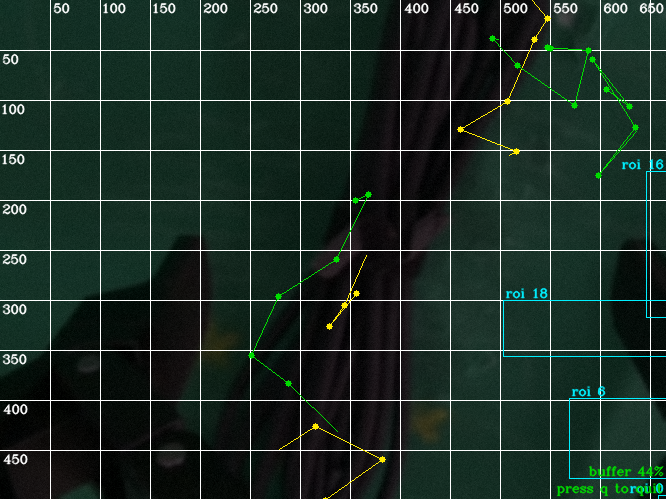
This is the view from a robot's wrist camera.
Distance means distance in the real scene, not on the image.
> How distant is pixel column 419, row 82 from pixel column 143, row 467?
4 inches
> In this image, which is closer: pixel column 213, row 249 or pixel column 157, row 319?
Pixel column 157, row 319
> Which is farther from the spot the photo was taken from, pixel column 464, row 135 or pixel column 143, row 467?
Pixel column 464, row 135
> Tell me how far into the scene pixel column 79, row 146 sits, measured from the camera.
7 inches
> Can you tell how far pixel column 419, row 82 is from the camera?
5 inches
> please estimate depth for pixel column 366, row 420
6 inches
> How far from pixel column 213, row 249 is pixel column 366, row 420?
2 inches
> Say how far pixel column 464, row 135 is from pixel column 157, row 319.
3 inches
